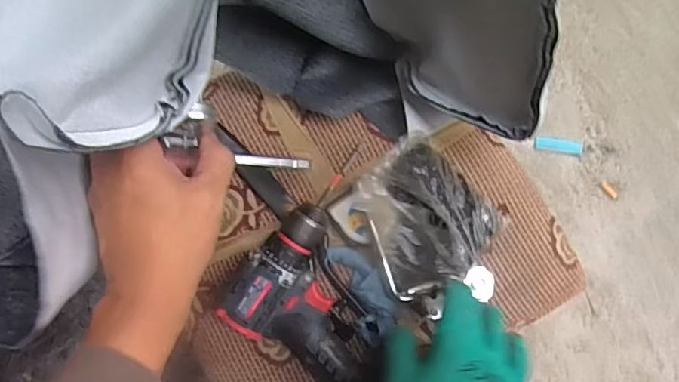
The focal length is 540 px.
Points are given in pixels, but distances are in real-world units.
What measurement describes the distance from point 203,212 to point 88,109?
0.335 ft

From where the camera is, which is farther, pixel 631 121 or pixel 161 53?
pixel 631 121

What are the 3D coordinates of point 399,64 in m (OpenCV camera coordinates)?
(0.060, -0.125, 0.537)

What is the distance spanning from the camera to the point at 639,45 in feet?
3.228

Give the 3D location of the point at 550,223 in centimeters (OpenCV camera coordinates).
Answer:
(21.6, 3.3, 55.4)

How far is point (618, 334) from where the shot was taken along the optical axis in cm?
94.8

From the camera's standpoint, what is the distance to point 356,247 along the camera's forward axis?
1.801 feet

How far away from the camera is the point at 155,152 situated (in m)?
0.357

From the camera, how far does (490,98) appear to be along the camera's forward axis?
0.465 meters

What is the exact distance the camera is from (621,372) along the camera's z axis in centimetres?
94.1

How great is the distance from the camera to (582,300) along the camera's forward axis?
95.5 cm

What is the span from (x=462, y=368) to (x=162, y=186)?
0.244 metres

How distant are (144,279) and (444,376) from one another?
8.59 inches

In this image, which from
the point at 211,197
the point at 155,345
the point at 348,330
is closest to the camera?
the point at 155,345

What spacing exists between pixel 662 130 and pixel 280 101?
75.2 cm

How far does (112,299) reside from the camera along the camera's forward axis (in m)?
0.344

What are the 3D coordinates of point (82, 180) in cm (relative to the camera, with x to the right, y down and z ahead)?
(-17.5, -0.7, 36.8)

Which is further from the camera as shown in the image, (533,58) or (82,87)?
(533,58)

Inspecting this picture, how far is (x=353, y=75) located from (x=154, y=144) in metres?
0.261

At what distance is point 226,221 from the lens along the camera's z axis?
56.8cm

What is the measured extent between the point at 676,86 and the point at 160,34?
0.977 meters

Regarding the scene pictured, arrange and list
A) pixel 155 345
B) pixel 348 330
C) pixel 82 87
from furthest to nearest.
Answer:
1. pixel 348 330
2. pixel 155 345
3. pixel 82 87
